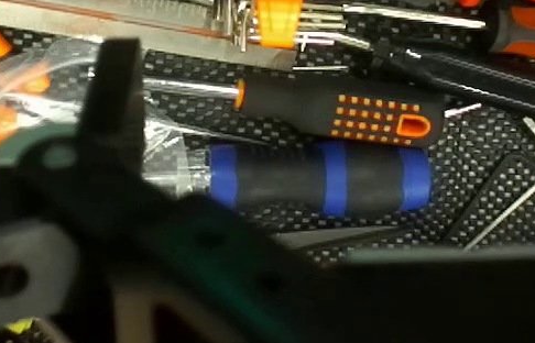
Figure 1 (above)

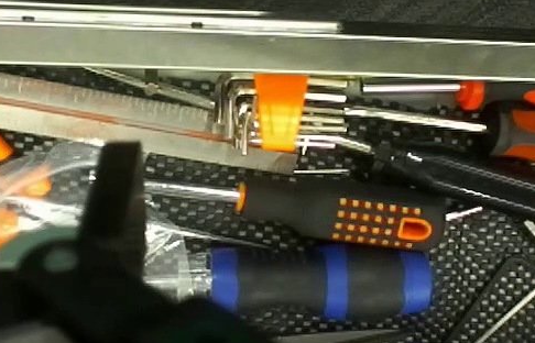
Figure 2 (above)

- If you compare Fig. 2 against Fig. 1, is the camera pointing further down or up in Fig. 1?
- down
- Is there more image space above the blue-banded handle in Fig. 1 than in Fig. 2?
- no
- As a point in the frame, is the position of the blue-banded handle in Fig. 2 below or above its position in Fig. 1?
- below
